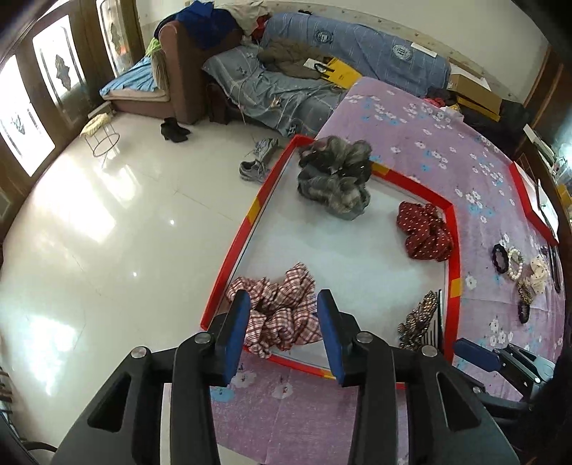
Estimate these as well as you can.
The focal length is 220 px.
Distance of the red-rimmed tray @ <454, 250> relative to the plaid scrunchie @ <279, 311>?
Answer:
Around 24.9 centimeters.
If you measured straight from pixel <190, 266> to pixel <436, 323> with a ruler, what would you get?
Answer:
Around 106.2 centimeters.
whether the red-rimmed tray @ <454, 250> is farther from the viewer than pixel <199, 145>
Answer:
No.
What's the z-distance of pixel <104, 258> from the camera?
Answer:
Around 100.9 centimeters.
Say the depth of the plaid scrunchie @ <279, 311>.
Answer:
Around 17.5 centimeters.
Could you work out the distance between pixel <376, 355> and pixel <104, 258>?
Answer:
Around 148.1 centimeters.
